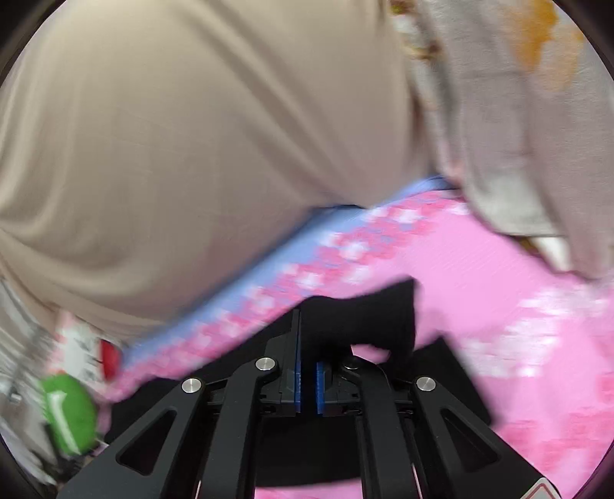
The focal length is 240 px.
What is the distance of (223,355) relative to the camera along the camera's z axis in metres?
0.423

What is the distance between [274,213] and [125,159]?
0.313 metres

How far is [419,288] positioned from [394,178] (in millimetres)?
227

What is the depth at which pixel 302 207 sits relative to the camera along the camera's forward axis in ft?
1.540

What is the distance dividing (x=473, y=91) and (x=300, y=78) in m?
0.248

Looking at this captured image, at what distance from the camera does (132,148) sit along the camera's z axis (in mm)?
296

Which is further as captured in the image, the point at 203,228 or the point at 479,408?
the point at 203,228

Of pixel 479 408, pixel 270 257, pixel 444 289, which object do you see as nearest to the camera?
pixel 479 408

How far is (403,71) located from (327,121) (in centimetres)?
16.1

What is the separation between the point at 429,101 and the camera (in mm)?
252

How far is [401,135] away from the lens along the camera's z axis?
34.9 centimetres

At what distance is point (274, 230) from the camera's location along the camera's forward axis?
49.0 centimetres

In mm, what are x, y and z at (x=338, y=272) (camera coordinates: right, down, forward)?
(53, 25, 404)

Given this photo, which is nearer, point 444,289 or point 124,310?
point 444,289

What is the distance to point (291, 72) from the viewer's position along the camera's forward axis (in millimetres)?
278

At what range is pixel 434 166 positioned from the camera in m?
0.391

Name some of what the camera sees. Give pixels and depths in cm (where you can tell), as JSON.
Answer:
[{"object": "pants", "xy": [365, 319]}, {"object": "sheet", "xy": [499, 307], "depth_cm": 19.4}, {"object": "floral blanket", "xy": [518, 115]}]

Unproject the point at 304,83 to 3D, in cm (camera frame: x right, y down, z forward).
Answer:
(-0.5, -26.6, 29.0)
